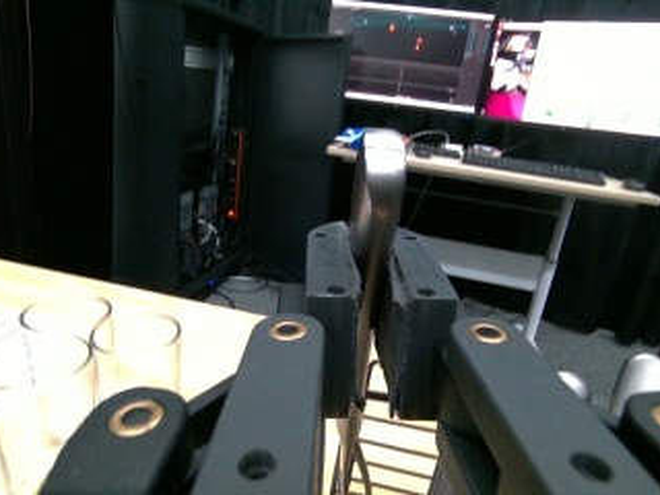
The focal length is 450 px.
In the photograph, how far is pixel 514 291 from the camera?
211.4 cm

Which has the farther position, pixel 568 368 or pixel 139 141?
pixel 568 368

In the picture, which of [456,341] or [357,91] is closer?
[456,341]

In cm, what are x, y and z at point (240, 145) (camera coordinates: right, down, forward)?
(-40.8, -46.5, 203.8)

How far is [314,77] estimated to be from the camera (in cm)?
167.0

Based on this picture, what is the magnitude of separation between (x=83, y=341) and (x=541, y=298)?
5.884 ft

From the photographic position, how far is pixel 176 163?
1.550m

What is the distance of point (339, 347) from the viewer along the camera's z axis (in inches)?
3.14

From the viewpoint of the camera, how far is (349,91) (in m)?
1.773

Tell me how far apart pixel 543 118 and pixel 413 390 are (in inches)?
69.27

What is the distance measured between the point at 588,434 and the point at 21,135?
1.653 meters

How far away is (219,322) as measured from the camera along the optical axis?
561 mm

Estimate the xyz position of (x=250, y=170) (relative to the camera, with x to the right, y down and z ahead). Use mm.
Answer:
(-370, -361, 2089)

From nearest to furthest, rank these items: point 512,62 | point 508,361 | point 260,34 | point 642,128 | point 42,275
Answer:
1. point 508,361
2. point 42,275
3. point 642,128
4. point 512,62
5. point 260,34

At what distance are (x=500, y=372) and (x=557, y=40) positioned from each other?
5.847ft

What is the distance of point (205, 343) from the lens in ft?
1.688

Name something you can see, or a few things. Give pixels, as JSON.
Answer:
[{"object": "metal utensil handle", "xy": [378, 194]}]

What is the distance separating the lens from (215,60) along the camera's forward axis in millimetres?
1925
